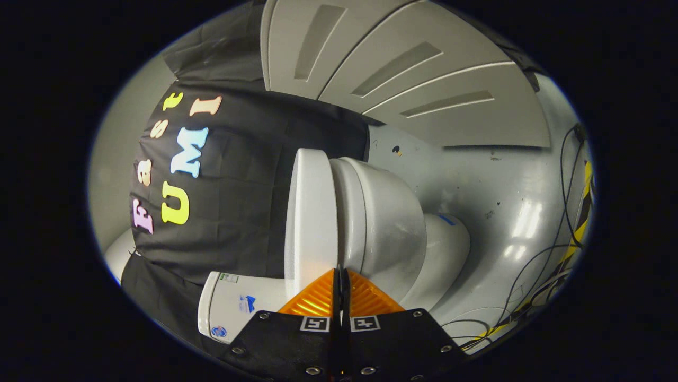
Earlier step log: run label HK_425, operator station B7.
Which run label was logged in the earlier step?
HK_425
From the camera, how far is the black cloth wall @ (x=238, y=212)? Measure in meters. Tell me briefly.
The camera is 0.902 m from the black cloth wall @ (x=238, y=212).
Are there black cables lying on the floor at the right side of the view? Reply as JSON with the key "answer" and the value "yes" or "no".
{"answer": "yes"}
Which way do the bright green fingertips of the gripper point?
The fingertips are orange, not green, and they point up in the image.
Distance between the tank @ (x=233, y=305) and the black cloth wall @ (x=238, y=212) please
Measure in meters. Tell me briefly.
Roughly 0.740 m.
Work out how far the tank @ (x=233, y=305) is from the camera's viewpoint. Measure in meters. Tell me briefly.
It's roughly 0.286 m from the lens.
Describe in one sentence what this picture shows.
A fisheye wrist-camera view shows a gripper in front of a white toilet, with a black cloth bearing colourful letters, grey slotted panels and a grey floor around it.
